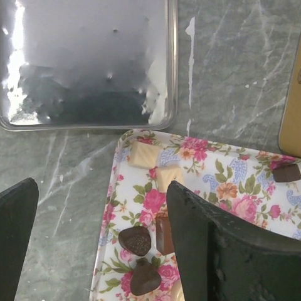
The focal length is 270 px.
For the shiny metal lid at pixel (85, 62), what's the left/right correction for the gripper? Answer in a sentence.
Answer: Seen from the wrist camera, the shiny metal lid at pixel (85, 62) is offset from the fingertips by 2.3 centimetres left.
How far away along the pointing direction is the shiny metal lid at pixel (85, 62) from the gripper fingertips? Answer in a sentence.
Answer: The remaining forward travel before the fingers are even with the shiny metal lid at pixel (85, 62) is 16.6 centimetres.
